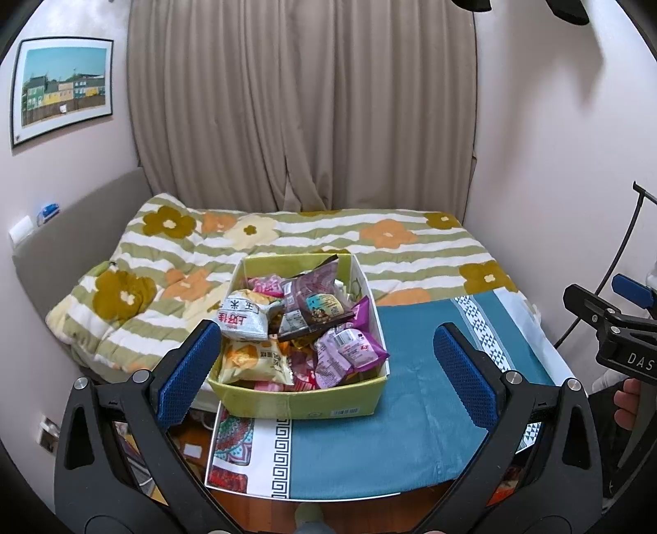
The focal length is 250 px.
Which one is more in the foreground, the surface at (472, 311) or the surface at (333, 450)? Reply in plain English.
The surface at (333, 450), I think.
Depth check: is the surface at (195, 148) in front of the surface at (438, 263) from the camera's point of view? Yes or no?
no
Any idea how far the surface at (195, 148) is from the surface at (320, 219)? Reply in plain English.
Approximately 875 millimetres.
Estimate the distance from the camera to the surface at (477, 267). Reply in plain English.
It's roughly 957 millimetres from the lens.
